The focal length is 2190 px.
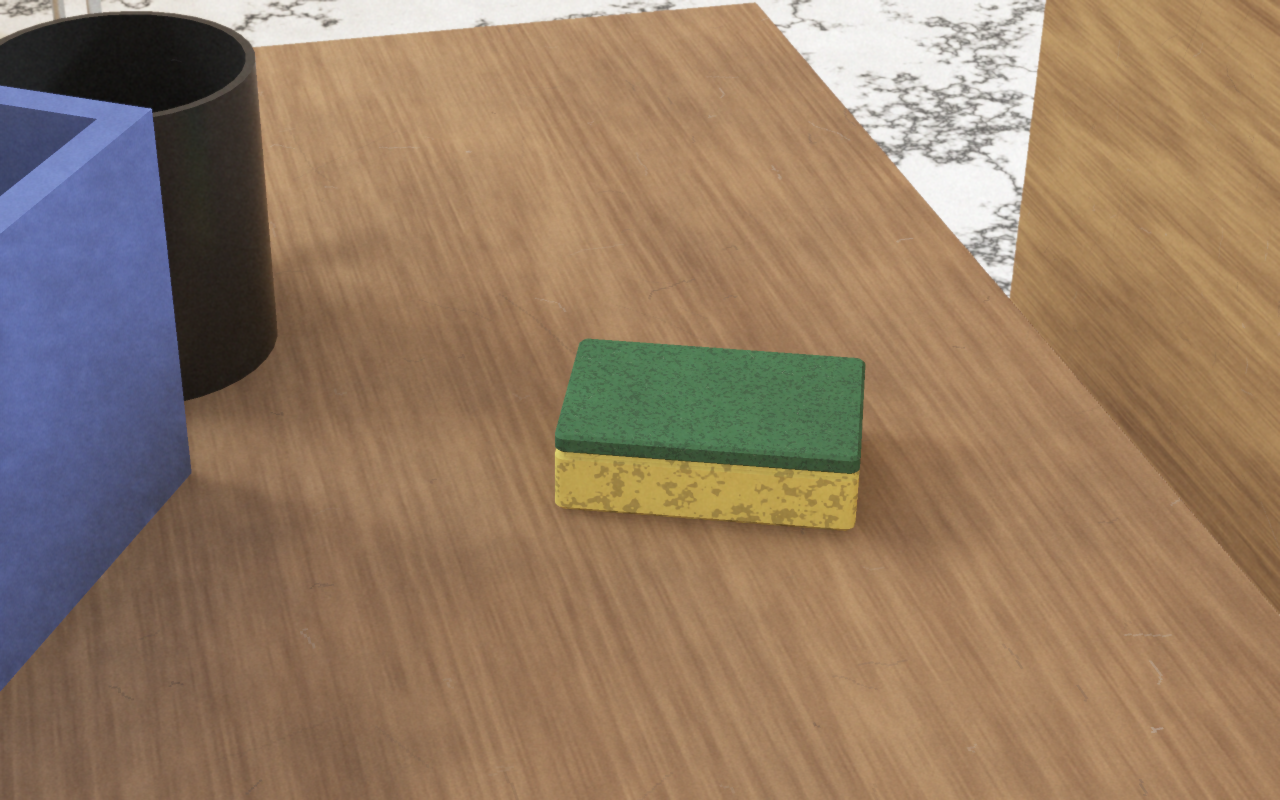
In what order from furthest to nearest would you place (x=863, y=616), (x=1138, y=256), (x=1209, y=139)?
(x=1138, y=256) → (x=1209, y=139) → (x=863, y=616)

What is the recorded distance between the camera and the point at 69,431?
0.586 m

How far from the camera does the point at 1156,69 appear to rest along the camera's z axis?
953 millimetres

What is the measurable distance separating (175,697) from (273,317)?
0.604 feet

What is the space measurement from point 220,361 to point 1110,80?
47.7 cm

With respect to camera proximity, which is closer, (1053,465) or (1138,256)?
(1053,465)

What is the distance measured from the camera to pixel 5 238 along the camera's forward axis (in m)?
0.539

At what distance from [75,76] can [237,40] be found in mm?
62

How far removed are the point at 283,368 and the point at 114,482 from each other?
11.0 centimetres

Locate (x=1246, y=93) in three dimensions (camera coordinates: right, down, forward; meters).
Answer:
(0.245, -0.124, 0.883)

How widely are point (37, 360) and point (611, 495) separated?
0.562ft

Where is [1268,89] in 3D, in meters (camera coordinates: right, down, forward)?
(0.249, -0.123, 0.867)

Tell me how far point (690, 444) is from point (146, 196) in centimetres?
16.8

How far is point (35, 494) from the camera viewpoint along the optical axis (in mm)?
575

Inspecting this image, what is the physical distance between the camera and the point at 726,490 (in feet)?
2.093

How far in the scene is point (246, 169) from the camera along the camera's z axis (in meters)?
0.682

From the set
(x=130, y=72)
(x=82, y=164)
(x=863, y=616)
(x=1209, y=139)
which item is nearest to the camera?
(x=82, y=164)

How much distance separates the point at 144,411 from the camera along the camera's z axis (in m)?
0.626

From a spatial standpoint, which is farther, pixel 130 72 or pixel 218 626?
pixel 130 72

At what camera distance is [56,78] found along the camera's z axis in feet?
2.341

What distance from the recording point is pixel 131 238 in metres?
0.601

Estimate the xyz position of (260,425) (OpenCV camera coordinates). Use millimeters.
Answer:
(-119, 8, 686)
